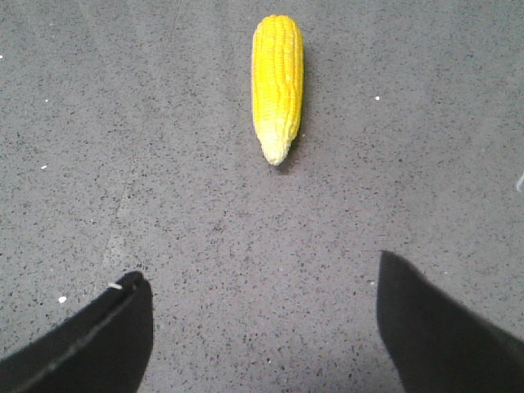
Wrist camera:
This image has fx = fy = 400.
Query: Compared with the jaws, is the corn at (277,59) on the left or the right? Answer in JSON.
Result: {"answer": "right"}
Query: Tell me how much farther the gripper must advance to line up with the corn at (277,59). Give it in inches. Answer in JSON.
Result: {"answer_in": 11.4}
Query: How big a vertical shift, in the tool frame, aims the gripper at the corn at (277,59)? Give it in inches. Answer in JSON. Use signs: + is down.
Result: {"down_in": -2.0}
